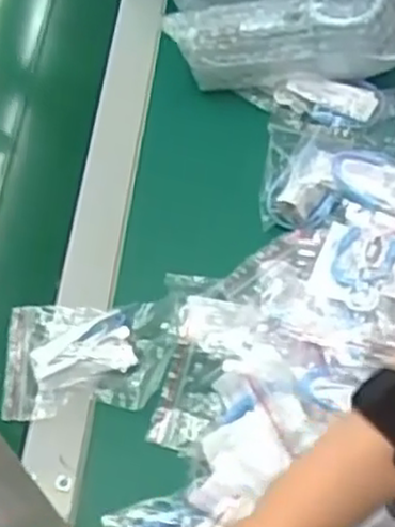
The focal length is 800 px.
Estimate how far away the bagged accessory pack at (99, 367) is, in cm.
56.9
